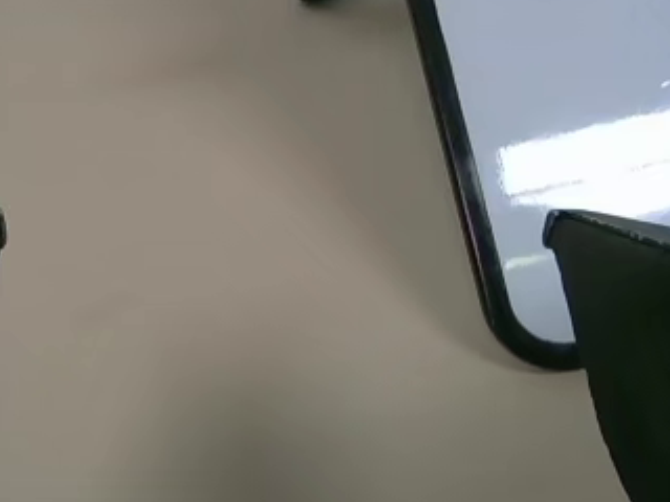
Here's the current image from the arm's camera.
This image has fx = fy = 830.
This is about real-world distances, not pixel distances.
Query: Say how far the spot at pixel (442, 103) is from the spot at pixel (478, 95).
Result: about 0.3 inches
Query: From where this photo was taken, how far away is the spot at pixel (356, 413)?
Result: about 7.3 inches
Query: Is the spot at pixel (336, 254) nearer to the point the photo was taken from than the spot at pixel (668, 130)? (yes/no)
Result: no
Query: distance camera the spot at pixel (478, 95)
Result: about 7.0 inches
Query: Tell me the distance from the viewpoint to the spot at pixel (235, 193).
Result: about 9.1 inches
